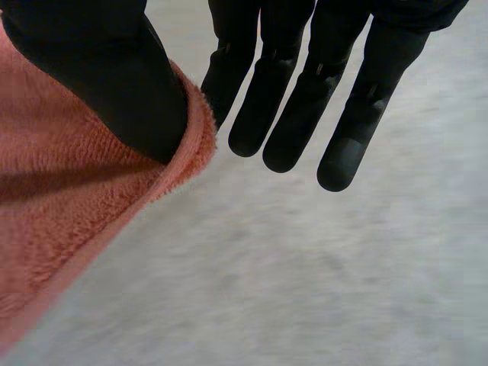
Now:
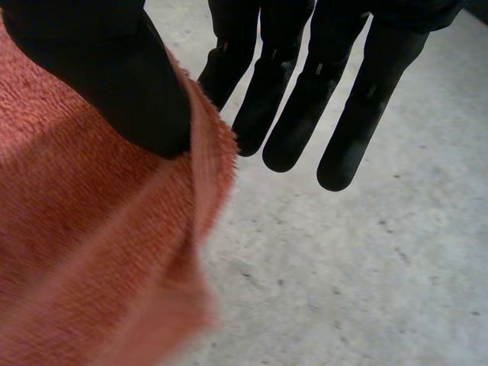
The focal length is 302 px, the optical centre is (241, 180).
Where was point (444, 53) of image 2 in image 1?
out of view
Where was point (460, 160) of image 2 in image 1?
out of view
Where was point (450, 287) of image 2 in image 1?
out of view
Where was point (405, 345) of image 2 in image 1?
out of view
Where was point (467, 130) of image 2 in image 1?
out of view
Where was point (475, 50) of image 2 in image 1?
out of view
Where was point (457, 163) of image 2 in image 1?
out of view
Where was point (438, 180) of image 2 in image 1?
out of view
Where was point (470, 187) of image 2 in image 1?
out of view
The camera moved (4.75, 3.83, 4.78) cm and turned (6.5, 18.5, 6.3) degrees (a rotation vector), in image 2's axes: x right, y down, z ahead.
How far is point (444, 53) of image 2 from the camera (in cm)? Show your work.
Match in image 1: out of view, so can't triangulate
Depth by eye ≈ 95.5 cm
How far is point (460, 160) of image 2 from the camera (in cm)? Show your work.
Match in image 1: out of view, so can't triangulate
Depth by eye ≈ 76.7 cm
